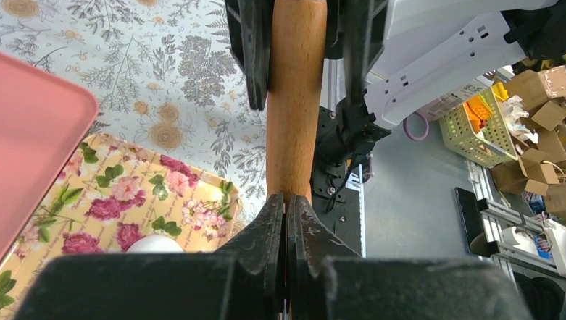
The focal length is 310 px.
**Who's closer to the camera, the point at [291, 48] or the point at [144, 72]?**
The point at [291, 48]

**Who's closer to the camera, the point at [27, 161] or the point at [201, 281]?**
The point at [201, 281]

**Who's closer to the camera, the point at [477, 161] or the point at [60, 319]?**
The point at [60, 319]

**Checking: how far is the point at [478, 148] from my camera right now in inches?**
31.7 inches

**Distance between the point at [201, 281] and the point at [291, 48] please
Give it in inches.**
4.2 inches

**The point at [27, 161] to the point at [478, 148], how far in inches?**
36.5 inches

